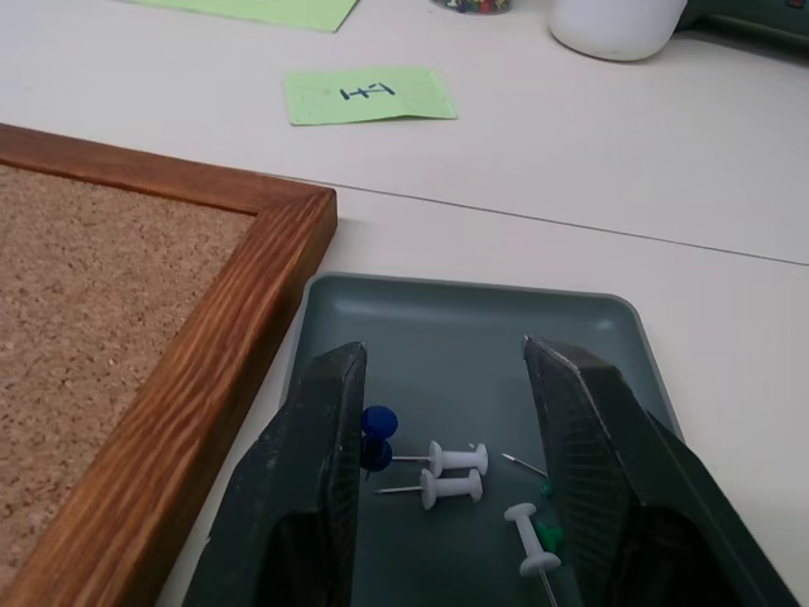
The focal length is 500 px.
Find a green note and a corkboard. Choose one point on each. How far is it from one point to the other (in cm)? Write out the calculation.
Green note: pixel (374, 94), depth ≈ 24.0 cm
Corkboard: pixel (108, 268), depth ≈ 13.1 cm
Gap across the image ≈ 11.3 cm
Depth gap = 24.0 − 13.1 = 10.9 cm
Distance = √(gap across the image² + depth gap²) = √(11.3² + 10.9²) = 15.7 cm
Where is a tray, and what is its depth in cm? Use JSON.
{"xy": [468, 323], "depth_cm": 14.2}
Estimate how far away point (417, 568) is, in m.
0.100
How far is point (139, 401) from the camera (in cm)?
10.5
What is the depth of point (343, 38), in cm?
28.3
